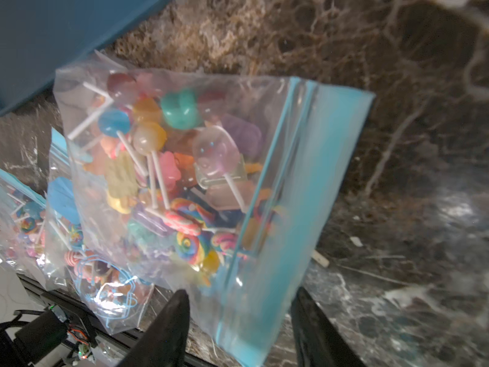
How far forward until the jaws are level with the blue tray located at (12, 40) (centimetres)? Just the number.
14
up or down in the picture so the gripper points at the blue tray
up
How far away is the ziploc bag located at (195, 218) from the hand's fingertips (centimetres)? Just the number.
4
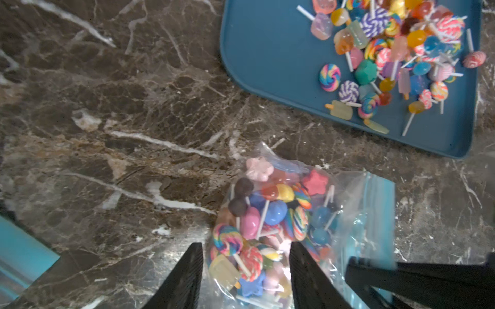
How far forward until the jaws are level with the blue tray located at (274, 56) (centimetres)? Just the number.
12
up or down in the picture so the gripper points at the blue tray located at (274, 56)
up
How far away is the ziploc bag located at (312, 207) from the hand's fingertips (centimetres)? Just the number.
9
